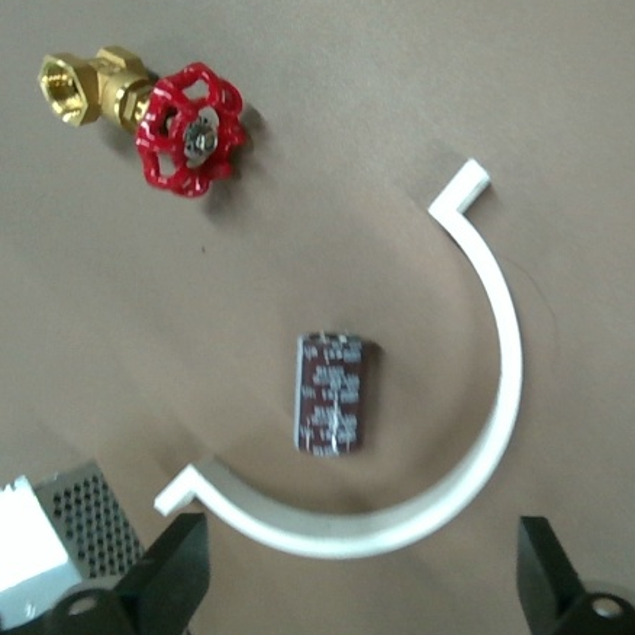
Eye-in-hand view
> If the camera pans right, will the red handwheel drift toward the middle of the frame? Return JSON.
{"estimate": "no"}
> The arm must reach the dark electrolytic capacitor, starting from the red handwheel; which direction across the image is that, right or left? Return JSON.
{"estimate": "right"}
